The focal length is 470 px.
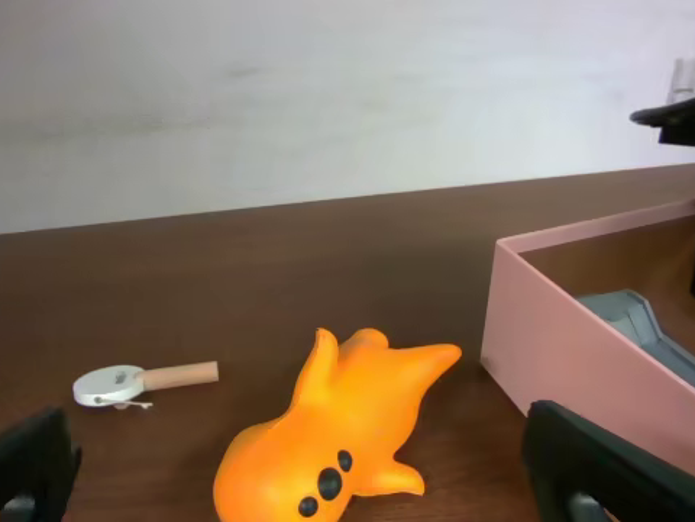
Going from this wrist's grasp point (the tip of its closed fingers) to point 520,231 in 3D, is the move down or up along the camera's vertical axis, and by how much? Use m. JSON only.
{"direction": "up", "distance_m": 0.066}

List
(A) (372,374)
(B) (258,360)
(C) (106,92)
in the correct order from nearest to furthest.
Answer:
(A) (372,374) → (B) (258,360) → (C) (106,92)

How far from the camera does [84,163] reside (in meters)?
0.556

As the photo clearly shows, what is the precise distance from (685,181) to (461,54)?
1.043ft

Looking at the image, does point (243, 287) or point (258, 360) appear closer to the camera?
point (258, 360)

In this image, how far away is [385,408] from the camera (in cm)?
25.5

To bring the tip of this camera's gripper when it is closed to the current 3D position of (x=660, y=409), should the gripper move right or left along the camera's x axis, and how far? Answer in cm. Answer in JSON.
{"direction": "right", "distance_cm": 13.6}

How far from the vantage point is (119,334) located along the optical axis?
39.5 cm

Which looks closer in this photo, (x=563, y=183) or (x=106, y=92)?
(x=106, y=92)

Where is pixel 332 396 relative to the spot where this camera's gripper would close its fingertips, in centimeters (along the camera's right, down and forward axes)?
(0.2, 3.6, 14.8)

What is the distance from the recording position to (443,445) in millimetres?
289

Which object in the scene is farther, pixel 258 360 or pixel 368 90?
pixel 368 90

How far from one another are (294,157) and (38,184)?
12.92 inches

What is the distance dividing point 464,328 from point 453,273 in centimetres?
8.3

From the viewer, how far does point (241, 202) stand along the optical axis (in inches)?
23.92

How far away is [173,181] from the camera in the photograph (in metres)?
0.583

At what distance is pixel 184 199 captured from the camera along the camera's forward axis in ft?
1.954

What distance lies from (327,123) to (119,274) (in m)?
0.299

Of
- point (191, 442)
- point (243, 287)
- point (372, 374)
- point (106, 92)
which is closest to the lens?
point (372, 374)

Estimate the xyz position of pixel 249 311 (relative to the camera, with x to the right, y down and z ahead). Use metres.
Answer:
(-0.088, 0.045, 0.417)

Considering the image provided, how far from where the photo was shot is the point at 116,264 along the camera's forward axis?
19.68 inches

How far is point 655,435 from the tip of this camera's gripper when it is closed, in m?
0.180

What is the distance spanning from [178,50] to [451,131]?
33.7 centimetres

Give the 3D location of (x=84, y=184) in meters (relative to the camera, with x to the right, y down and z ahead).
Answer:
(-0.335, -0.097, 0.569)

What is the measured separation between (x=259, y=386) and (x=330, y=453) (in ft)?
0.426

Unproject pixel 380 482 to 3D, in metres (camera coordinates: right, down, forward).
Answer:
(0.017, 0.116, 0.248)

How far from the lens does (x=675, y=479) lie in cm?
6.7
